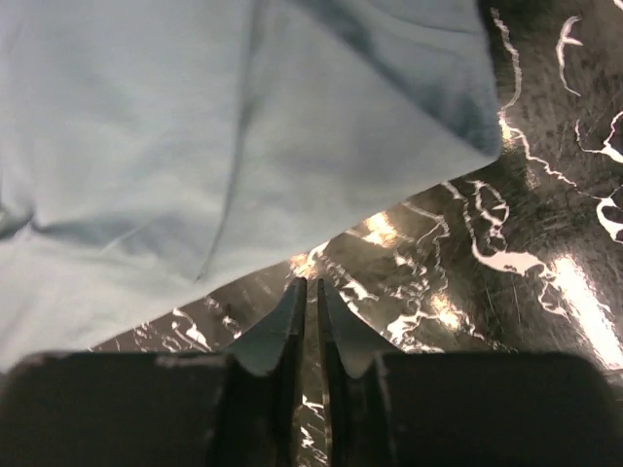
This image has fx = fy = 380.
the cloth at x=196, y=127 depth from viewpoint = 7.4 inches
pixel x=119, y=147 depth from viewpoint = 8.2 inches
pixel x=190, y=340 depth from viewpoint = 12.6 inches
pixel x=77, y=259 depth from viewpoint = 11.1 inches
